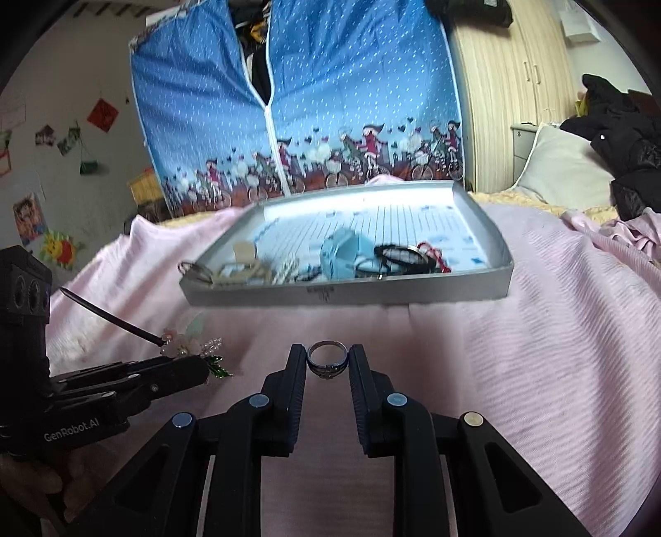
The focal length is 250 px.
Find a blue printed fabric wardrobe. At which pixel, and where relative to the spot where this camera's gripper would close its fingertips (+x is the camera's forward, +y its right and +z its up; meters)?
(330,103), offset (0.651, 0.015, 0.737)

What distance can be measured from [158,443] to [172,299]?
290 mm

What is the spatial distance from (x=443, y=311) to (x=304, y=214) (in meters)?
0.300

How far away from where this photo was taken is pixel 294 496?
0.326 ft

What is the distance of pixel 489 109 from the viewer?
2.302 ft

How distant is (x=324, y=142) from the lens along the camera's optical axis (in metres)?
0.877

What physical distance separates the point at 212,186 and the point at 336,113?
0.668 meters

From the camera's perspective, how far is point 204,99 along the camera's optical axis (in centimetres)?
81.8

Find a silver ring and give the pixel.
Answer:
(327, 363)

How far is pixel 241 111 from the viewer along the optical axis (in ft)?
2.759

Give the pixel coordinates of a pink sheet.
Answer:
[557,351]

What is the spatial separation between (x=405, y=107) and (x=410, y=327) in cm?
93.5

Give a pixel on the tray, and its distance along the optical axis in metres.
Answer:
(351, 294), 0.209 metres

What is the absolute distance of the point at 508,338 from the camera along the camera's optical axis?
5.62 inches

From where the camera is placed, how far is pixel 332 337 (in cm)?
19.6

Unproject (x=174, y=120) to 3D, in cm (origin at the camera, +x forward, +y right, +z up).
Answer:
(88.2, -74.8, 82.8)

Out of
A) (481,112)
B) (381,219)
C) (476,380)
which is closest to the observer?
(476,380)

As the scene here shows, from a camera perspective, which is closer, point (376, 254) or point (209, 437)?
point (209, 437)

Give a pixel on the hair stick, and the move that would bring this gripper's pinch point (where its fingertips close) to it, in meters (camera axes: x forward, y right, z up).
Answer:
(186, 343), offset (0.020, -0.095, -0.001)

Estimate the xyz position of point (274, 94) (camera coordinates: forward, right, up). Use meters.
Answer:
(0.804, -0.211, 0.794)

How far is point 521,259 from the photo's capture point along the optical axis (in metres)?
0.203

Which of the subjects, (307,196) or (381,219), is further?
(307,196)

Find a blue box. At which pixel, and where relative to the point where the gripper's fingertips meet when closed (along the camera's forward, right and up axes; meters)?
[343,260], offset (0.096, 0.014, 0.061)
